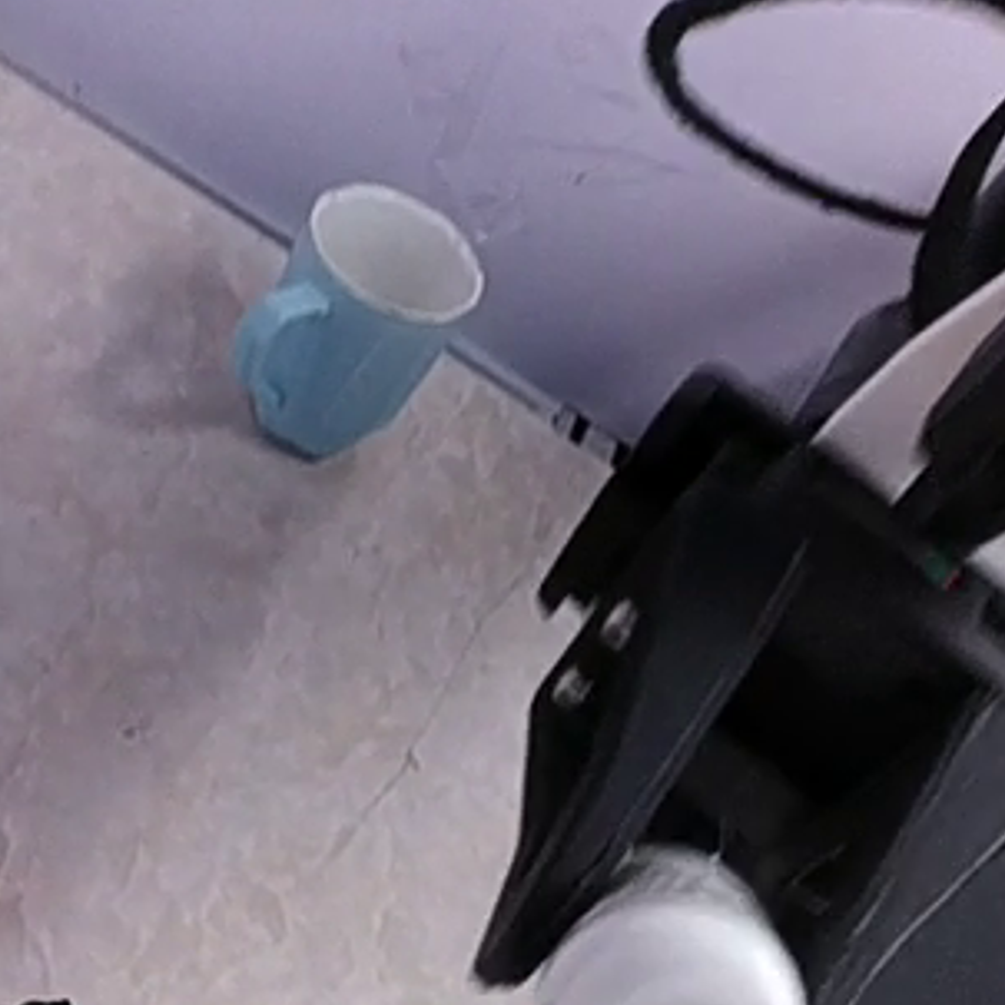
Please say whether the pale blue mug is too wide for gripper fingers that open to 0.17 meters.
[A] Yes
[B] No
B
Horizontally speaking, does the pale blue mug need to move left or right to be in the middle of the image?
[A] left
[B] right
B
